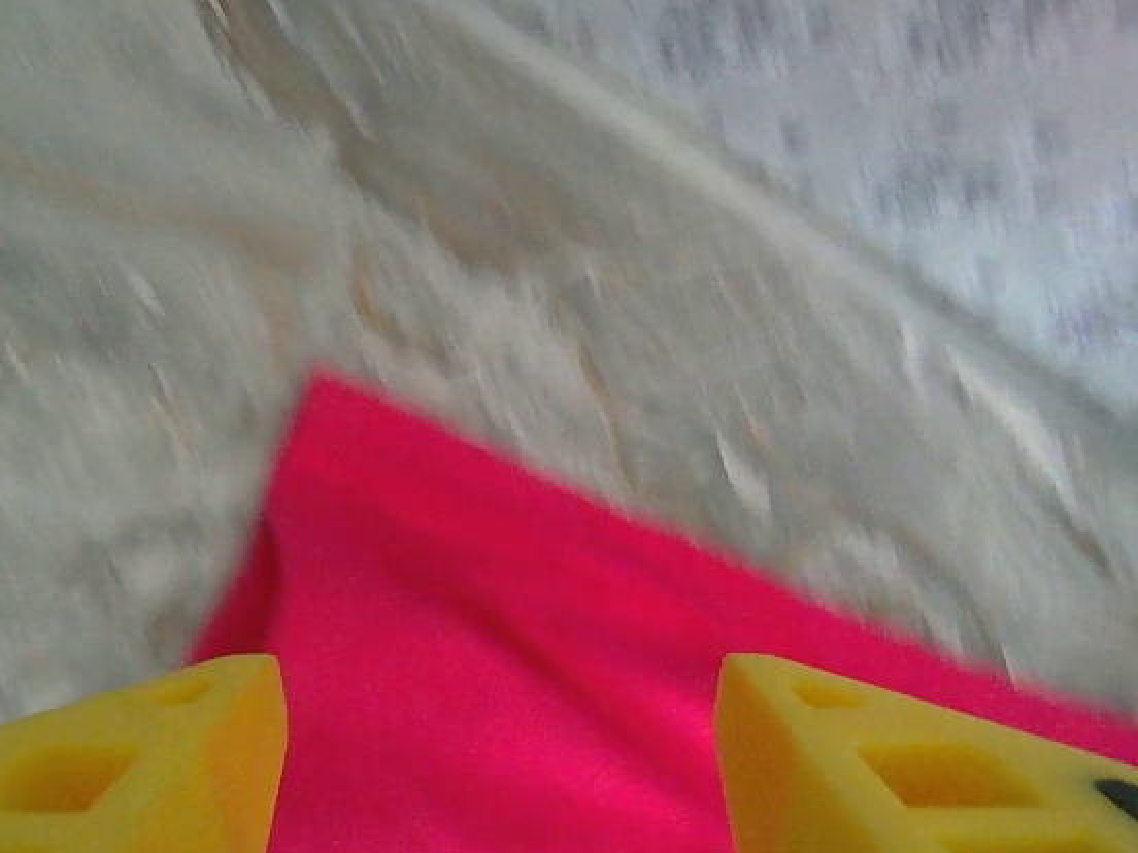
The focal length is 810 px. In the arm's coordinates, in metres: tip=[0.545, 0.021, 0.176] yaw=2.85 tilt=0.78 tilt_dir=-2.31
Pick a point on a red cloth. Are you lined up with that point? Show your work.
Red cloth: at (499, 647)
Where the gripper would land if lowered straight down: (288, 637)
Offset right in the image: about 0.066 m
Offset up in the image: about -0.003 m
Image right, in the arm's axes = (cos(yaw), sin(yaw)) = (cos(2.85), sin(2.85)) = (-0.958, 0.287)
Image up, in the arm's axes = (-sin(yaw), cos(yaw)) = (-0.287, -0.958)
Move = offset right * image right + offset up * image up = 0.066 * (-0.958, 0.287) + (-0.003) * (-0.287, -0.958) = (-0.062, 0.022) m
New position = tip + move = (0.545, 0.021) + (-0.062, 0.022) = (0.483, 0.043) m
Distance to move = sqrt((-0.062)^2 + 0.022^2) = 0.066 m
Lined up (within 0.02 m)? 0.066 >= 0.02, so no
